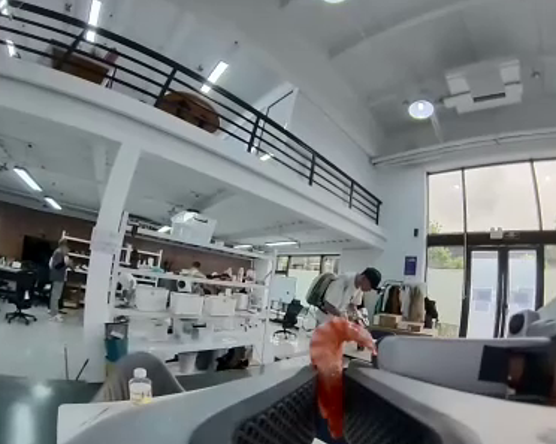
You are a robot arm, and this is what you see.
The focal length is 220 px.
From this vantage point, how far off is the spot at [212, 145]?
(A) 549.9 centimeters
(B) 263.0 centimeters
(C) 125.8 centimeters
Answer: B
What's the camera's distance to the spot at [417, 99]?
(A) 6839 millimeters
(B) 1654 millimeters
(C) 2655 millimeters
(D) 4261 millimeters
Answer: D
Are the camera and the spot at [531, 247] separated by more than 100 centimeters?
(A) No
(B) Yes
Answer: B
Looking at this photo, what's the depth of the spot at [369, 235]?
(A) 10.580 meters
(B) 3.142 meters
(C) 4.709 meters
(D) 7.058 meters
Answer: C
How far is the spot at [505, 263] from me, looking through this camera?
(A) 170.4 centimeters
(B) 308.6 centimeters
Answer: B
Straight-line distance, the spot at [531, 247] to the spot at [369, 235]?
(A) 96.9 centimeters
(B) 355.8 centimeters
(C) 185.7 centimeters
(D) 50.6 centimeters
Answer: B
